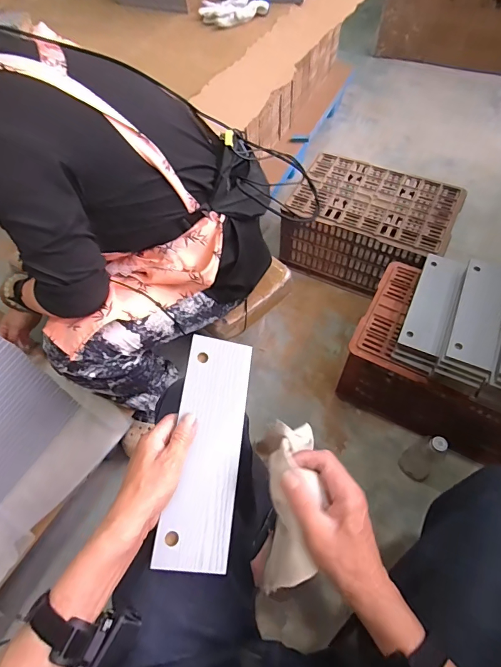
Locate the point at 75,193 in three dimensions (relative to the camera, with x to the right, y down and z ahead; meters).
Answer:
(-0.248, -0.199, 0.541)

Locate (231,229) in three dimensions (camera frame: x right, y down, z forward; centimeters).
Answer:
(-3.5, -19.3, 70.5)

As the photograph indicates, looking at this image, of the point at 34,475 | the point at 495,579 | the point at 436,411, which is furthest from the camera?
the point at 436,411

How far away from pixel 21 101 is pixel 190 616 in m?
0.653

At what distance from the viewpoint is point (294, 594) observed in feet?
2.593

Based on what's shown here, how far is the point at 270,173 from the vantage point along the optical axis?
4.005 feet

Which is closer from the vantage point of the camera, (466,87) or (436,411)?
(436,411)

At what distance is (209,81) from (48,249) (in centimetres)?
62.5

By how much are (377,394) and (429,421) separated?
14.4cm

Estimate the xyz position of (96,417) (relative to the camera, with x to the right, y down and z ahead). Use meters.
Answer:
(-0.343, 0.187, 0.851)

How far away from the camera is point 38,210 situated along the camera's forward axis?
1.756 ft

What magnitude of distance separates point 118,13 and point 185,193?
2.938 feet

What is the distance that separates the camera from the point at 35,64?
489mm

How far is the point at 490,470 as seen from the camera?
479 millimetres

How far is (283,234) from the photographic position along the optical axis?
1.165 metres

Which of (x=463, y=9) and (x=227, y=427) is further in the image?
(x=463, y=9)

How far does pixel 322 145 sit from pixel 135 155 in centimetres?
110.9

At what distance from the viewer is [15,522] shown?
731 mm

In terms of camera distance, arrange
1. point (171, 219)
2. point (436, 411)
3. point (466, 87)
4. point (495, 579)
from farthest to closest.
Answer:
point (466, 87) → point (436, 411) → point (171, 219) → point (495, 579)

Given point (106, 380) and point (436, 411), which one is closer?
point (106, 380)

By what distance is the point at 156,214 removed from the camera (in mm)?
639

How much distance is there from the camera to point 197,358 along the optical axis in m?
0.497

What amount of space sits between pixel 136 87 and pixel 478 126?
1533 millimetres
